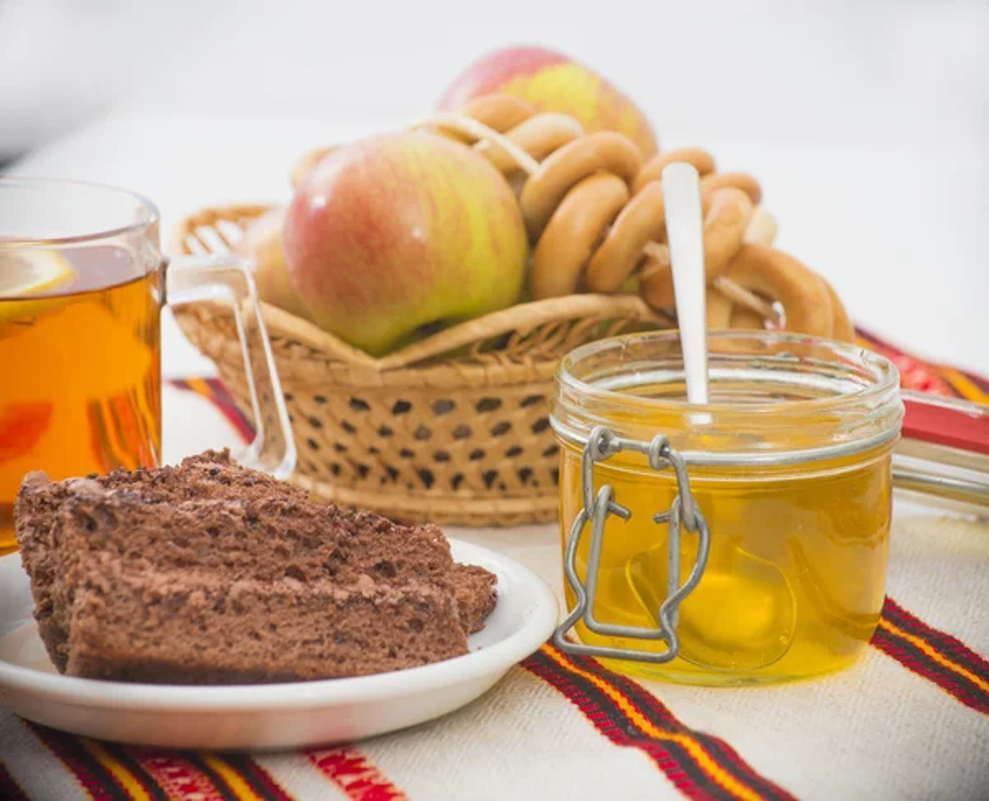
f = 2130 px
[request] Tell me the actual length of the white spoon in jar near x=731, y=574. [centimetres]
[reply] Roughly 13.9 cm at its longest.
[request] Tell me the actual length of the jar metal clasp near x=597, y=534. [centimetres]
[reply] Roughly 5.8 cm at its longest.
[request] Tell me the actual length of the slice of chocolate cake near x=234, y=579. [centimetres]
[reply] Roughly 12.2 cm at its longest.
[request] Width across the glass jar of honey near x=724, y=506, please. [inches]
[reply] Looks like 3.8 in.
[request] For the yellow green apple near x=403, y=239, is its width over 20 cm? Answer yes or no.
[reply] No.
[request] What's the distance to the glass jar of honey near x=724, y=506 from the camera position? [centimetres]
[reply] About 57.2 cm.
